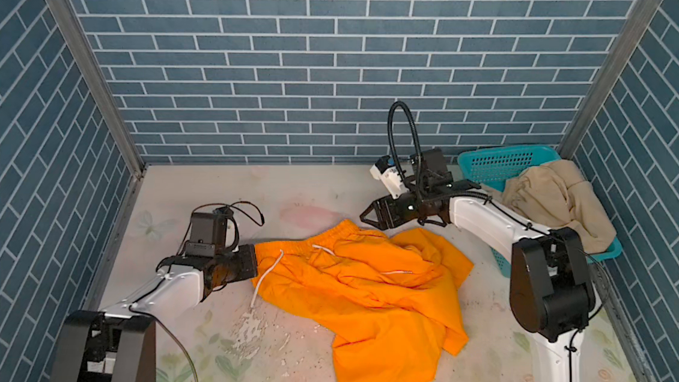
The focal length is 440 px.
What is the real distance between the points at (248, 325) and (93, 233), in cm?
45.9
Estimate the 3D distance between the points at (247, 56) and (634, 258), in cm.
97.9
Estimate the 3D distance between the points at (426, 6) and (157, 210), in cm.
81.4
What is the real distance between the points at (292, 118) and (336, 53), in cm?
22.5
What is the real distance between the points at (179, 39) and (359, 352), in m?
0.785
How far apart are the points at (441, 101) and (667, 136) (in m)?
0.476
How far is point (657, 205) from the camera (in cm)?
90.6
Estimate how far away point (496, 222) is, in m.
0.662
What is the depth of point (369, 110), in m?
1.141
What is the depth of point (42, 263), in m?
0.876
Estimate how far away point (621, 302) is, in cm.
102.4
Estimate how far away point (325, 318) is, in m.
0.897
